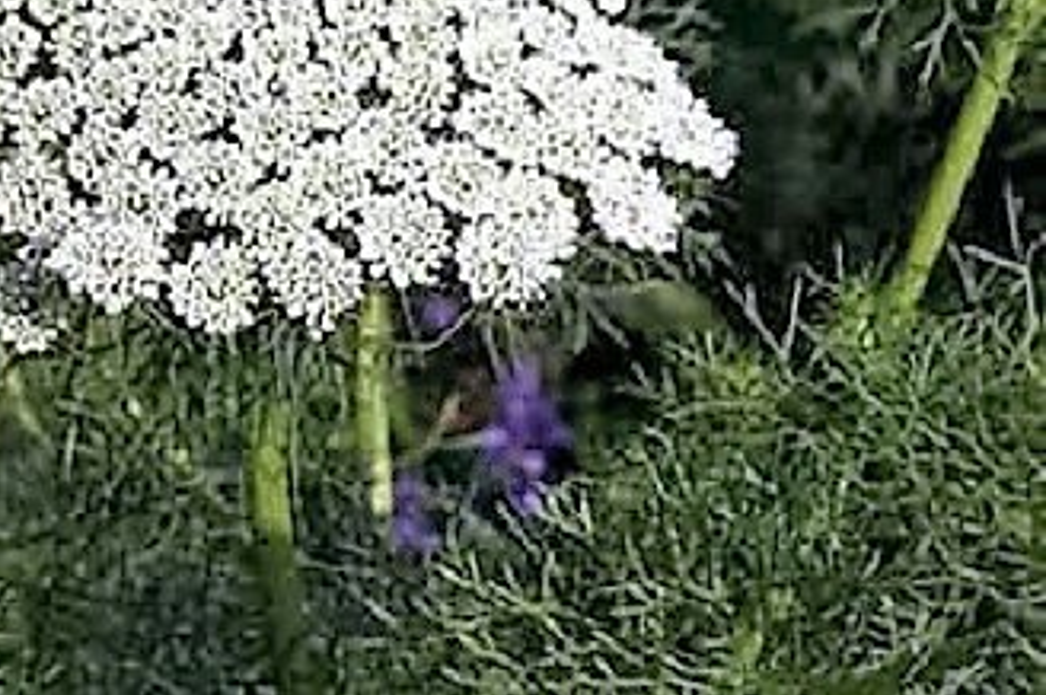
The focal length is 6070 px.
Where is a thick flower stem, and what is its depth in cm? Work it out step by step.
Position in the image: (955, 167)
Opposite edges: (897, 310), (1012, 27)
Apparent size = √((1012 - 897)² + (310 - 27)²) = 305 px
True size ≈ 4.3 cm
Depth = focal length × true size / apparent size = 6070 × 4.3 / 305 = 85.6 cm
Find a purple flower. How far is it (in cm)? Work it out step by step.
Position in the image: (524, 438)
Opposite edges: (521, 511), (524, 361)
Apparent size = √((524 - 521)² + (511 - 361)²) = 150 px
True size ≈ 2.4 cm
Depth = focal length × true size / apparent size = 6070 × 2.4 / 150 = 97.1 cm
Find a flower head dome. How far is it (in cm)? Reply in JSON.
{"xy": [240, 78], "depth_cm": 77.5}
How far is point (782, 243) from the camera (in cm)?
107.8
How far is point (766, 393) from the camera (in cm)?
82.5
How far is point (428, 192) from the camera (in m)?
0.77
